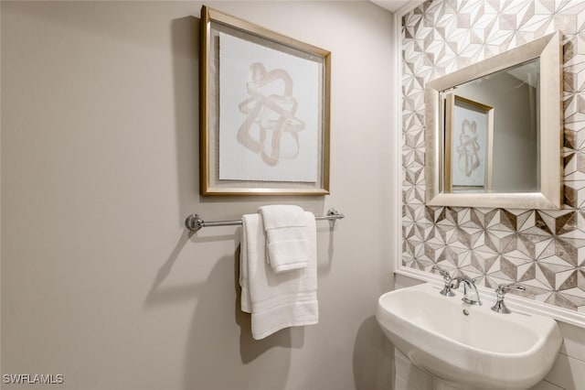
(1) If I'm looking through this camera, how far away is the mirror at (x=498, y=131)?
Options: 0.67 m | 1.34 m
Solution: 1.34 m
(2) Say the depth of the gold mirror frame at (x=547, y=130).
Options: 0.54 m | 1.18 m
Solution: 1.18 m
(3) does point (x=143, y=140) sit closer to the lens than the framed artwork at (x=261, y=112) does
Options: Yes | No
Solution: Yes
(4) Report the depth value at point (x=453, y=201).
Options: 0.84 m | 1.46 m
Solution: 1.46 m
